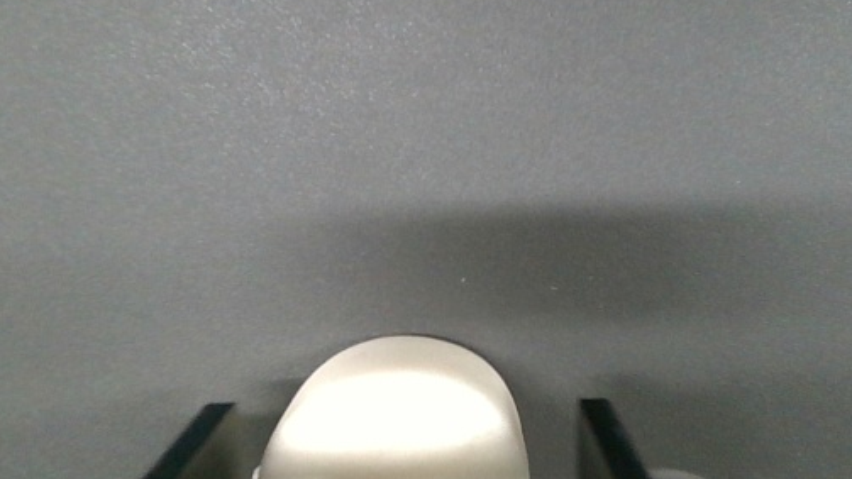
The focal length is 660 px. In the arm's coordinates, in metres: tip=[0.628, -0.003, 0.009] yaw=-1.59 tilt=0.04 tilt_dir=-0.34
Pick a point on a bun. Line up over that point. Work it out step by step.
Bun: at (398, 467)
Spot straight below the gripper: (411, 449)
Gap right in the image ≈ -0.001 m
Gap up in the image ≈ 0.003 m
Image right, in the arm's axes = (cos(yaw), sin(yaw)) = (cos(-1.59), sin(-1.59)) = (-0.019, -1.000)
Image up, in the arm's axes = (-sin(yaw), cos(yaw)) = (1.000, -0.019)
Move = gap right × image right + gap up × image up = -0.001 × (-0.019, -1.000) + 0.003 × (1.000, -0.019) = (0.003, 0.001) m
Goal = tip + move = (0.628, -0.003) + (0.003, 0.001) = (0.631, -0.002) m
Length of the move = √(0.003² + 0.001²) = 0.003 m
Already lined up (within 0.02 m)? 0.003 < 0.02, so yes
